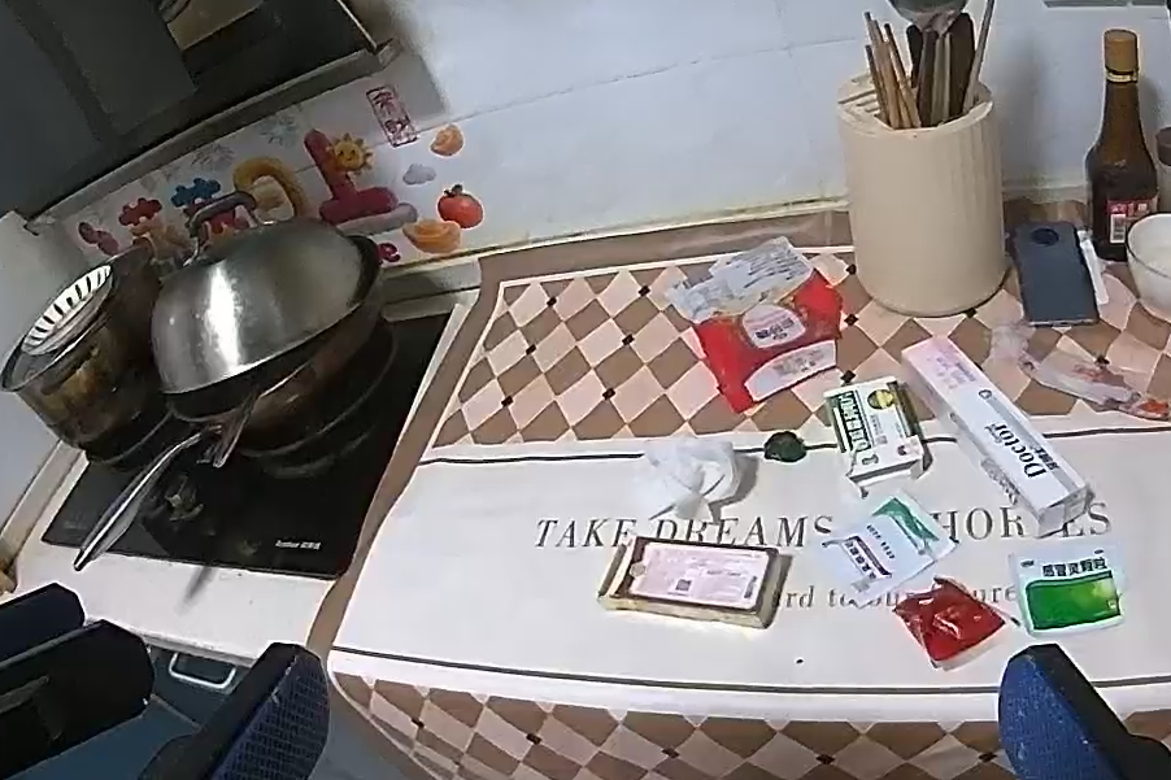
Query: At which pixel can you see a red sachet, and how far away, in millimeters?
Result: column 948, row 619, 521mm
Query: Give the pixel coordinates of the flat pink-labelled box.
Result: column 695, row 580
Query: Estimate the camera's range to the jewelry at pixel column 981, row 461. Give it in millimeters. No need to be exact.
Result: No jewelry in view, so I can't say.
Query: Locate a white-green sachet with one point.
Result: column 880, row 541
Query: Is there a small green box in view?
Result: yep
